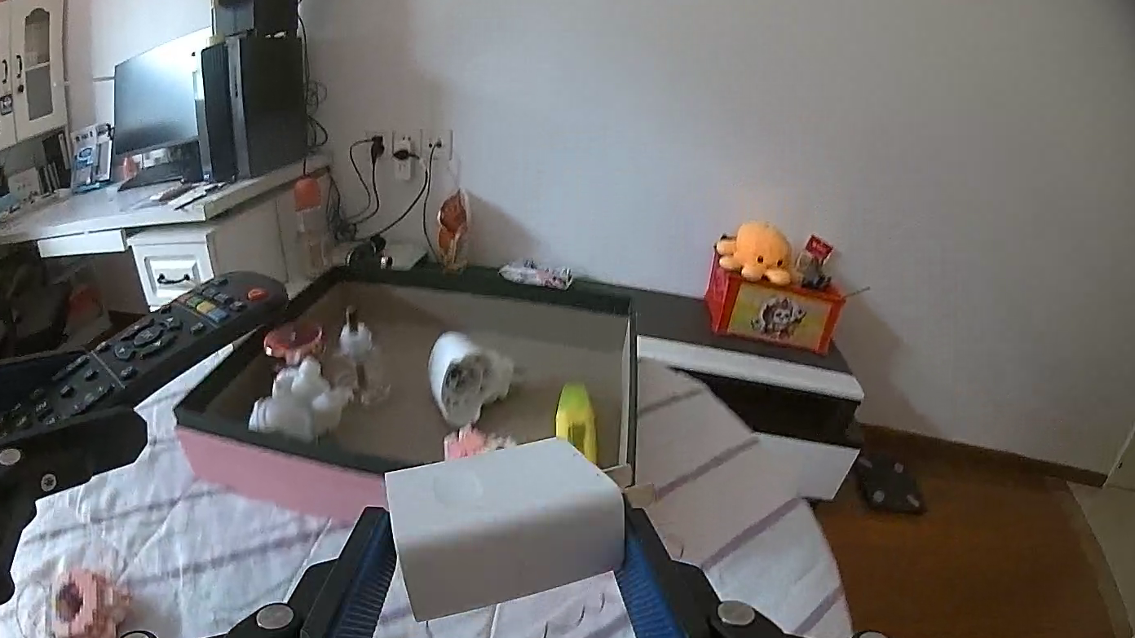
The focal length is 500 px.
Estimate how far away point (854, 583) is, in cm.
97.4
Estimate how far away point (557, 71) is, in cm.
105.4
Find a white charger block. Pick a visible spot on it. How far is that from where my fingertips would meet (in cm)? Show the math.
Where the fingertips would meet: at (503, 532), depth ~ 12.9 cm
White charger block: at (503, 525), depth ~ 9.6 cm
Ahead = object depth - fingertip depth = 9.6 - 12.9 = -3.3 cm
Right of the fingertips ~ 0.0 cm
Down from the fingertips ~ -1.1 cm
Straight-line distance = sqrt(ahead**2 + right**2 + down**2) = sqrt((-3.3)**2 + 0.0**2 + (-1.1)**2) = 3.5 cm
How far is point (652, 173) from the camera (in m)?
1.15
